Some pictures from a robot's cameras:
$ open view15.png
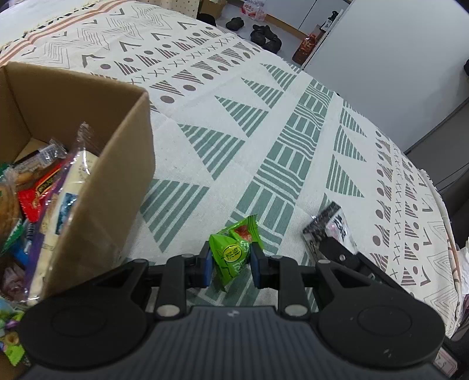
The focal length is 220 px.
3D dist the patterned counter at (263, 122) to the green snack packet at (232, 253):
20cm
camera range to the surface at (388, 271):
23cm
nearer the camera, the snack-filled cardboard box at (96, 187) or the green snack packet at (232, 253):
The snack-filled cardboard box
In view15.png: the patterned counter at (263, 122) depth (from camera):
27cm
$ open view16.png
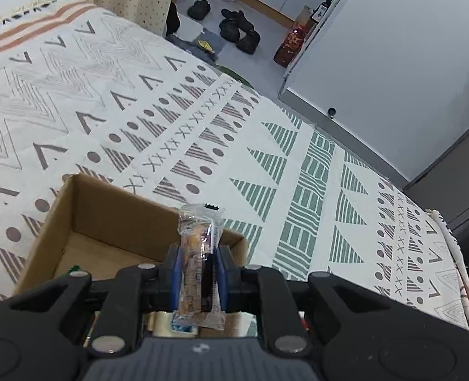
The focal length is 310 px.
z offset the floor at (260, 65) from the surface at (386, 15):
57cm
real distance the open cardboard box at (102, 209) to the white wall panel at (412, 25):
145cm
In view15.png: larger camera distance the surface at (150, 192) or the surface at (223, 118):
The surface at (223, 118)
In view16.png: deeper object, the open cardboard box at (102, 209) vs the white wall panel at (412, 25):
The white wall panel
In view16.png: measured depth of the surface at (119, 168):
35cm
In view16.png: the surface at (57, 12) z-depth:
48cm
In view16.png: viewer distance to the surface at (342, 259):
44cm
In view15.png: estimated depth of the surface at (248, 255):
14cm
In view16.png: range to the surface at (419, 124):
138cm
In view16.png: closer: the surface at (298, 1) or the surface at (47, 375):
The surface at (47, 375)
